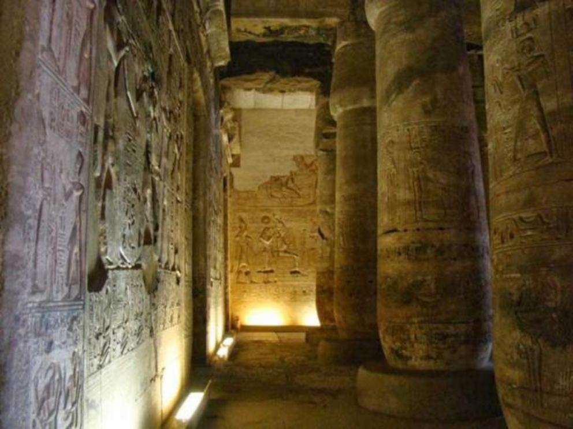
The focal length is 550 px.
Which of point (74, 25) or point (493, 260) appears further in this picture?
point (493, 260)

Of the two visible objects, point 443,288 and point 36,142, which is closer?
point 36,142

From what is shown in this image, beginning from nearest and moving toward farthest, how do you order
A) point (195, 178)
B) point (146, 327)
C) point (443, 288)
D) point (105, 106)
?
point (105, 106) < point (146, 327) < point (443, 288) < point (195, 178)

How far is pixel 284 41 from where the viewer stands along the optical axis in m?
11.2

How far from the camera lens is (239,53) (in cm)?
1112

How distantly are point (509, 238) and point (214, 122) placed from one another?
709cm

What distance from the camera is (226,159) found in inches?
535

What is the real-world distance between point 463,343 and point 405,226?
1132 millimetres

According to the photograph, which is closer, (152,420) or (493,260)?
(493,260)

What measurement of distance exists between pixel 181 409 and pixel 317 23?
6811 millimetres

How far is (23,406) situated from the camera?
5.68 ft

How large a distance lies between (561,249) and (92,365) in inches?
84.1

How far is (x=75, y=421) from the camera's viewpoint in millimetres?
2227

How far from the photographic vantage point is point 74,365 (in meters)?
2.21

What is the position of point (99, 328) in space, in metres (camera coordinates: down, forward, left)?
(0.55, 2.66, 0.90)

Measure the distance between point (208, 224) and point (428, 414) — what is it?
14.1 feet

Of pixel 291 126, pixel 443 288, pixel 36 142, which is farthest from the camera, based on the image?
pixel 291 126

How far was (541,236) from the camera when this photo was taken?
7.97ft

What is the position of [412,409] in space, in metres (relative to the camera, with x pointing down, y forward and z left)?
(1.69, 4.77, -1.08)

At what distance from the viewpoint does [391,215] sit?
17.0 feet

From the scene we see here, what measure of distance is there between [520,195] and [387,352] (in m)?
2.99

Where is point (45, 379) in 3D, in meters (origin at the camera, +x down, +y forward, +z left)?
(0.57, 1.91, 0.83)

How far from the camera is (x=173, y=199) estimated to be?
5.18m
